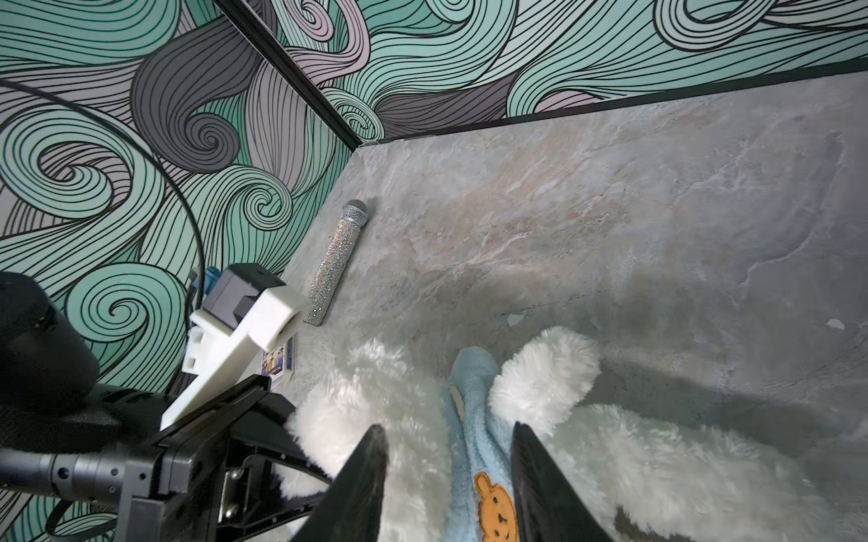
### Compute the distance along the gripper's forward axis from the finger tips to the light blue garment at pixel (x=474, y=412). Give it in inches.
2.9 in

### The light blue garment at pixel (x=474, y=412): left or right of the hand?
Right

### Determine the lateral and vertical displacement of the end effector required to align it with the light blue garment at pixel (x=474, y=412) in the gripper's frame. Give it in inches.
0.8 in right; 3.2 in down

